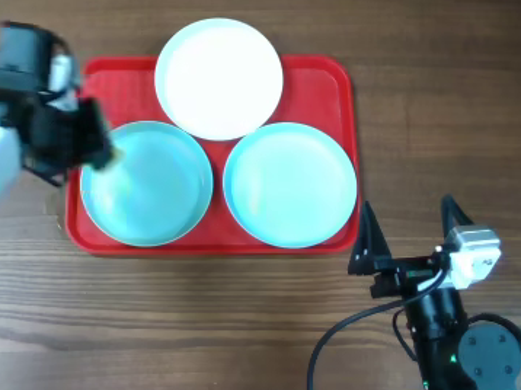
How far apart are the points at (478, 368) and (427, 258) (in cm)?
13.3
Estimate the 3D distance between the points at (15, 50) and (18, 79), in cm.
2.8
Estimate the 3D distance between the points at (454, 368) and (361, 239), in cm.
17.3
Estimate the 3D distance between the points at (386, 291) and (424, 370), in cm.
8.6
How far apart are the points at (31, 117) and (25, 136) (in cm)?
1.8
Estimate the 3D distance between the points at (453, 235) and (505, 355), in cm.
19.2
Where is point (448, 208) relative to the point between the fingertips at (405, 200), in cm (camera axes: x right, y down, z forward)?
4.9, 1.0, 0.1
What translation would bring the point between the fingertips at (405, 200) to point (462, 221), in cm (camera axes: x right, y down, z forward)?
5.5, 2.4, -1.9
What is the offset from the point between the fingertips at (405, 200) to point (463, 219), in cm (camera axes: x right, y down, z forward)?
5.6, 2.0, -2.1
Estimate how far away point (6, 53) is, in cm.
64.1
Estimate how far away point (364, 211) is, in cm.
72.7
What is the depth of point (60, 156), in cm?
73.3
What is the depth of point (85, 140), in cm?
74.6
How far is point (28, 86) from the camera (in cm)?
64.0
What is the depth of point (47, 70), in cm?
67.0
